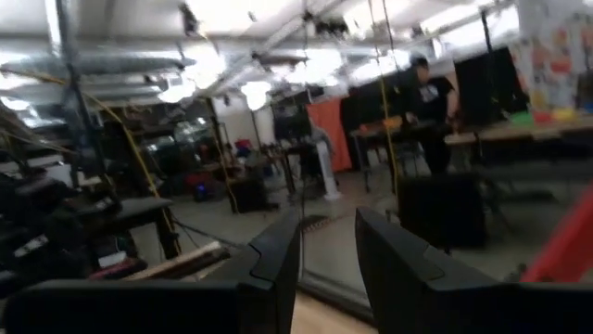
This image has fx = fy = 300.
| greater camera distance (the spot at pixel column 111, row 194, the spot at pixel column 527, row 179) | the spot at pixel column 527, row 179 |
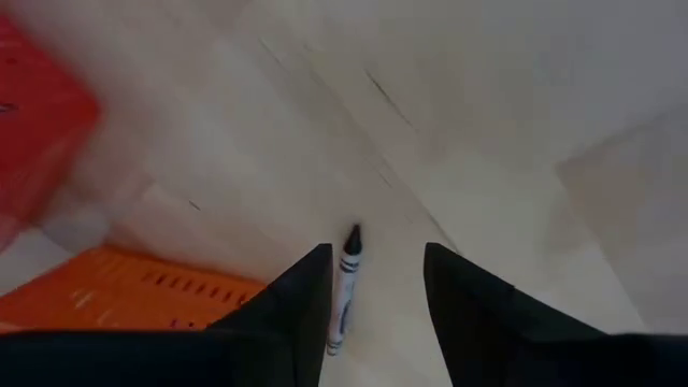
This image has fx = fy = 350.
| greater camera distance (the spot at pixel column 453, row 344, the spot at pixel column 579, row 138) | the spot at pixel column 579, row 138 |
